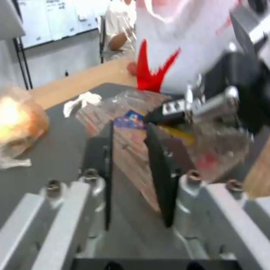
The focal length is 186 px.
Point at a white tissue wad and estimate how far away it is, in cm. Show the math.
Pixel: (82, 101)
Edge pixels: (63, 110), (99, 94)
Size in the image = √((99 - 63)² + (110 - 94)²) = 39 px
True size ≈ 7.9 cm
Depth = focal length × true size / size in the image = 186 × 7.9 / 39 = 37.7 cm
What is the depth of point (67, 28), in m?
2.666
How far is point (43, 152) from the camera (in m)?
0.276
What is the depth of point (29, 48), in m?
2.408
